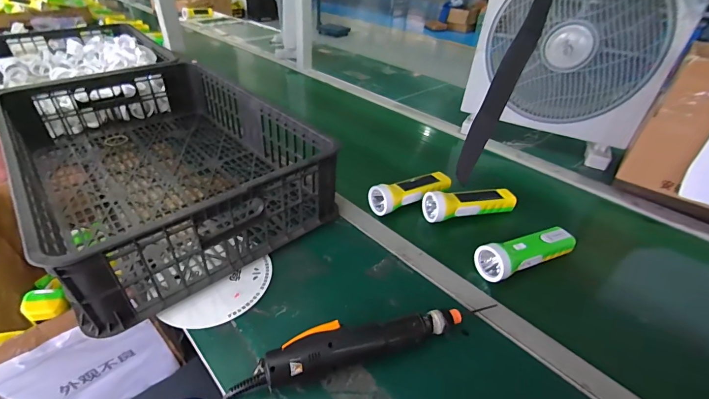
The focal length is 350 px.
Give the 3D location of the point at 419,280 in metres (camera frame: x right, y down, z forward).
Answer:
(0.095, 0.120, 0.520)

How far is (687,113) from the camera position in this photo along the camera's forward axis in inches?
24.68

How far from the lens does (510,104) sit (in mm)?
895

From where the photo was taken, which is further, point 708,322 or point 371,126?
point 371,126

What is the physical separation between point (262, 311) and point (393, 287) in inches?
7.37

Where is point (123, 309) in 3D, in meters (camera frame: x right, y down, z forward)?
(-0.288, 0.137, 0.425)

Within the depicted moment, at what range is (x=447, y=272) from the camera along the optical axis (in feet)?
1.743

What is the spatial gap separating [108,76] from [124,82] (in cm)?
3.4

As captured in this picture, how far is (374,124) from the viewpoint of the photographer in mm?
1479

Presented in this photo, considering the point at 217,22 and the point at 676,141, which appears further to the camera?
the point at 217,22

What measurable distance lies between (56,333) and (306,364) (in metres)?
0.358

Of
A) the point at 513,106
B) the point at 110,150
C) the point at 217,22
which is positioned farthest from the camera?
the point at 217,22

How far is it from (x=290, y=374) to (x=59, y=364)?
364 mm

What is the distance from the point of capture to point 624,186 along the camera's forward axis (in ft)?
2.466

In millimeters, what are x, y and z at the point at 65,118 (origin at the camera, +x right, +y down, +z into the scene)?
(-673, -188, 797)

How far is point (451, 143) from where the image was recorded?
103.7 cm

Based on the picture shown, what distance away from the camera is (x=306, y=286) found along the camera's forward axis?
0.503m

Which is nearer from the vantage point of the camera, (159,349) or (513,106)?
(159,349)

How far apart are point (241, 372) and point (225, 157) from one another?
0.498 meters

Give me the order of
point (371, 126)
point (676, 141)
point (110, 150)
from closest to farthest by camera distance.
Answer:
1. point (676, 141)
2. point (110, 150)
3. point (371, 126)

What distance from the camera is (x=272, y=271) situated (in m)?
0.517

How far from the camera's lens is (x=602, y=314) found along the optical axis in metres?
0.809

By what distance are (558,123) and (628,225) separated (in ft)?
0.899
